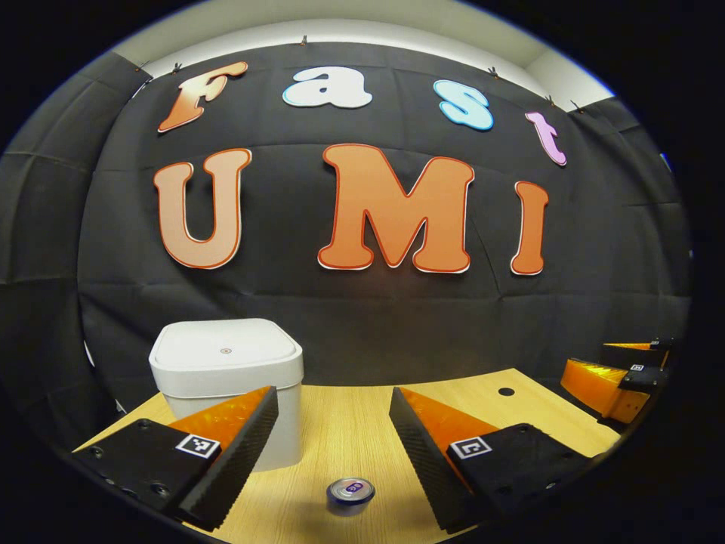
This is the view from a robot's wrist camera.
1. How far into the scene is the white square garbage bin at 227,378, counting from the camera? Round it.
23 cm
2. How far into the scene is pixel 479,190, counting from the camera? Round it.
54 cm
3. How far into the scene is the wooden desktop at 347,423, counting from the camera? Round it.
48 cm
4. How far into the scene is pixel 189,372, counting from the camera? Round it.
21 cm
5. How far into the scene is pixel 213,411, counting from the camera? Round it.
9 cm
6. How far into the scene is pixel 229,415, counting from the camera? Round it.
9 cm
